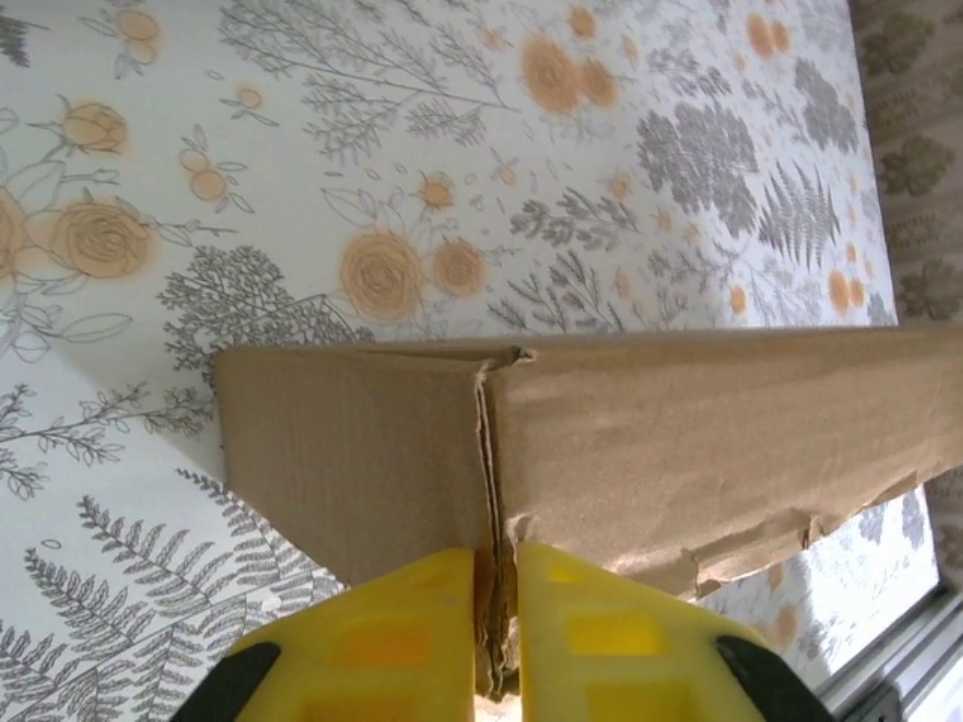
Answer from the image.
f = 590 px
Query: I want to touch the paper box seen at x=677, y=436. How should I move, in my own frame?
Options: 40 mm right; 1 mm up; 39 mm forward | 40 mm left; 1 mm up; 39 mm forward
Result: 40 mm right; 1 mm up; 39 mm forward
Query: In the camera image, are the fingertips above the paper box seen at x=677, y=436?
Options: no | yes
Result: no
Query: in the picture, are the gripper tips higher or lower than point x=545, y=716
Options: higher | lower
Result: higher
